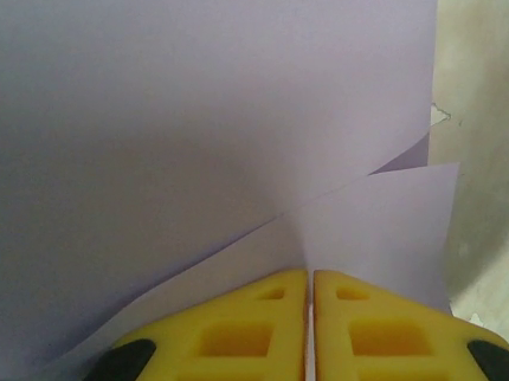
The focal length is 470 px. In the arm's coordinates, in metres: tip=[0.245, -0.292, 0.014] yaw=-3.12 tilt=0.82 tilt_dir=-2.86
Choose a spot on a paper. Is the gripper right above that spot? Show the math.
Paper: pixel (378, 231)
Going straight down, the gripper lands at: (300, 287)
Gap right in the picture ≈ 0.024 m
Gap up in the picture ≈ 0.004 m
Picture right, in the arm's axes = (cos(yaw), sin(yaw)) = (cos(-3.12), sin(-3.12)) = (-1.000, -0.022)
Picture up, in the arm's axes = (-sin(yaw), cos(yaw)) = (0.022, -1.000)
Move = gap right × picture right + gap up × picture up = 0.024 × (-1.000, -0.022) + 0.004 × (0.022, -1.000) = (-0.024, -0.005) m
New position = tip + move = (0.245, -0.292) + (-0.024, -0.005) = (0.221, -0.297) m
Distance to move = √((-0.024)² + (-0.005)²) = 0.025 m
Lined up (within 0.02 m)? 0.025 ≥ 0.02, so no
